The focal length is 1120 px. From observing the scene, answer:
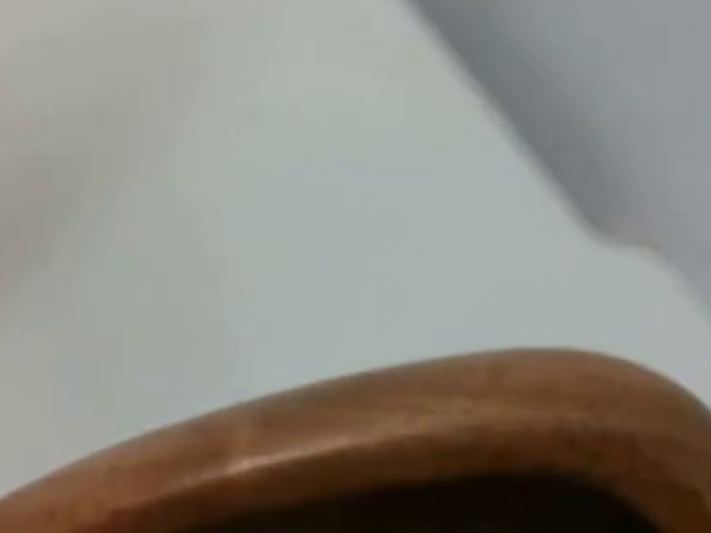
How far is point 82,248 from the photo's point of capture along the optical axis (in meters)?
0.40

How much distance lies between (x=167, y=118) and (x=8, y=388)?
0.399 ft

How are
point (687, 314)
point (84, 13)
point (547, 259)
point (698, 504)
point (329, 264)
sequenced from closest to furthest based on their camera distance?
1. point (698, 504)
2. point (84, 13)
3. point (329, 264)
4. point (547, 259)
5. point (687, 314)

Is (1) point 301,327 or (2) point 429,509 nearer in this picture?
(2) point 429,509

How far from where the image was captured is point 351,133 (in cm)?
48.3

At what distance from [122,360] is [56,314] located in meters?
0.03

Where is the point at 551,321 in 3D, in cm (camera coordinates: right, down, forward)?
(9.2, 2.6, 53.7)

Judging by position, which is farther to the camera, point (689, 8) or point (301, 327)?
point (689, 8)

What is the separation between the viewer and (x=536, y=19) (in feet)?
1.76

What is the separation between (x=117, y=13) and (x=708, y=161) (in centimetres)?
28.4

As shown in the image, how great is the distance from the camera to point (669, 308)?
594 mm

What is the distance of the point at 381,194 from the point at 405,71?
0.198 feet

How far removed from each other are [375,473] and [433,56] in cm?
43.1

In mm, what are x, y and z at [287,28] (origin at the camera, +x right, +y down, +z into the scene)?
(-28, -97, 472)

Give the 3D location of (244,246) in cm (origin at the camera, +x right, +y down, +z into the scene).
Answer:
(-4.3, -0.8, 43.8)

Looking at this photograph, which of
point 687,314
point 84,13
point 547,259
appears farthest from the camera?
point 687,314

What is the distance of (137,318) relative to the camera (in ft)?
1.32

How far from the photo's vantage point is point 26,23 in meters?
0.40

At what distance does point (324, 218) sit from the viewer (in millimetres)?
465

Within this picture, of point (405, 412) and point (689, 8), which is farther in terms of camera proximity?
point (689, 8)

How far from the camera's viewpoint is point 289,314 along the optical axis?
44.5 cm

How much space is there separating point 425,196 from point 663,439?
1.323ft

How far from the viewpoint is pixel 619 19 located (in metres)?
0.52
